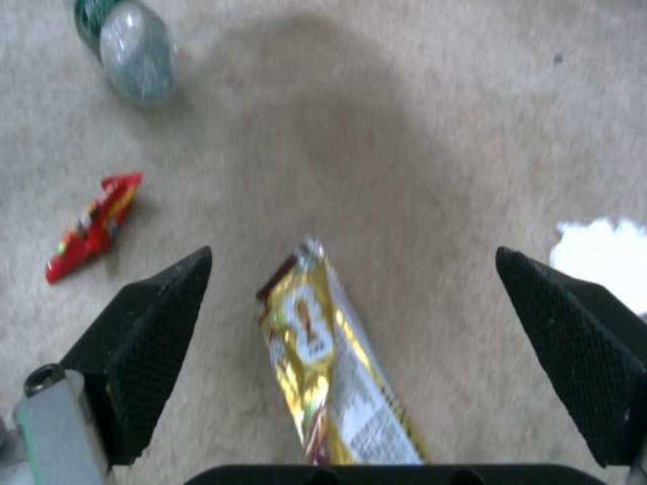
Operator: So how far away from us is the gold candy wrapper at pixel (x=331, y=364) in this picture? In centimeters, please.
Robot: 17.8
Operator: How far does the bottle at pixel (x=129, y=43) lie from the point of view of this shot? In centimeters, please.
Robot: 27.5
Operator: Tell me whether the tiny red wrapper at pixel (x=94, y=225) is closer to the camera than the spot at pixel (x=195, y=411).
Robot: No
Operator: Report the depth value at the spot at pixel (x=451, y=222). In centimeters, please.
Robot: 27.2
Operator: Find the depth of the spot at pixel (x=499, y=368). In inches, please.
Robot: 8.8
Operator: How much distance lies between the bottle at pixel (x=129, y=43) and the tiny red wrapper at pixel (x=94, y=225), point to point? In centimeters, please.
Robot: 12.2
